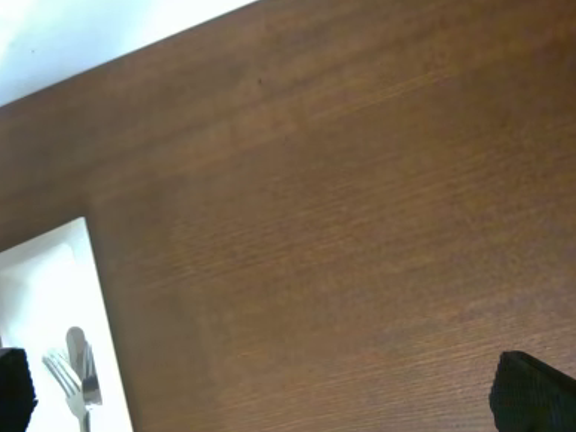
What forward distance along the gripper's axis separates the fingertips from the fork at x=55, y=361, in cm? ~24.4 centimeters
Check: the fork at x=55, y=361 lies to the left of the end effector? yes
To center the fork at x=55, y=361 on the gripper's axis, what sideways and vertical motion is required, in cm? left 17.5 centimeters, then down 22.9 centimeters
